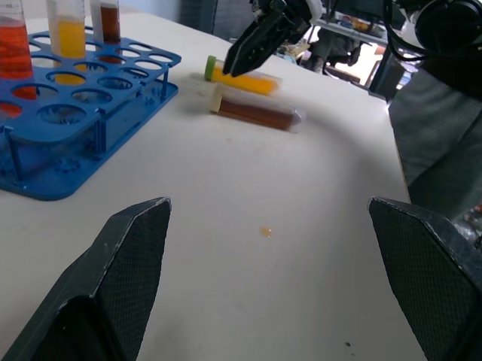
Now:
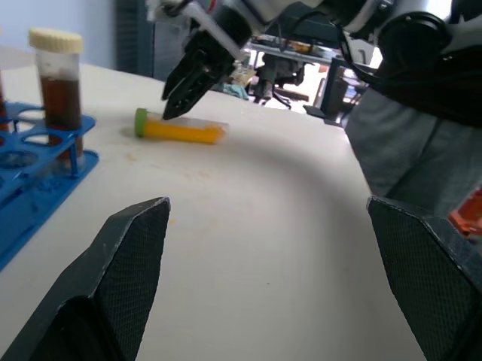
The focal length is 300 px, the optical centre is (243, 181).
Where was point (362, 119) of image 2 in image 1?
[407, 98]
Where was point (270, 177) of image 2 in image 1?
[312, 126]
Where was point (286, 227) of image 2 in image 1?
[319, 159]
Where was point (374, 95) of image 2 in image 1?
[424, 75]
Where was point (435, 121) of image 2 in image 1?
[481, 107]
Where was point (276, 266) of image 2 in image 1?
[308, 179]
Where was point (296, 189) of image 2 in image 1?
[332, 137]
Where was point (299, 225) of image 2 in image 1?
[330, 160]
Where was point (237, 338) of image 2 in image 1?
[275, 209]
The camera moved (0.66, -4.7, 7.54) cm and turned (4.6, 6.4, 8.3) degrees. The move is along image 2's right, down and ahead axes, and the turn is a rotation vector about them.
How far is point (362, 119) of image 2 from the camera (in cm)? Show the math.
Same point in image 1: (407, 98)
Lens distortion: small
With the camera's turn undone = (407, 98) rotated by (-4.6, -6.4, -8.3) degrees = (352, 108)
Shift in y = 108 - 119 = -11 px
Pixels from centre = 108 - 181 = -73 px
Depth = (focal length * move down - pixels from centre * move ahead) / shift = (300 * (-4.7) - (-73) * 7.54) / (-11) = (-1410 - (-550.42)) / (-11) = -859.58 / (-11) = 78.1 cm
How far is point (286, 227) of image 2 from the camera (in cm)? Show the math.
Same point in image 1: (319, 159)
Lens distortion: small
With the camera's turn undone = (319, 159) rotated by (-4.6, -6.4, -8.3) degrees = (282, 175)
Shift in y = 175 - 227 = -52 px
Pixels from centre = 175 - 181 = -6 px
Depth = (focal length * move down - pixels from centre * move ahead) / shift = (300 * (-4.7) - (-6) * 7.54) / (-52) = (-1410 - (-45.24)) / (-52) = -1364.76 / (-52) = 26.2 cm
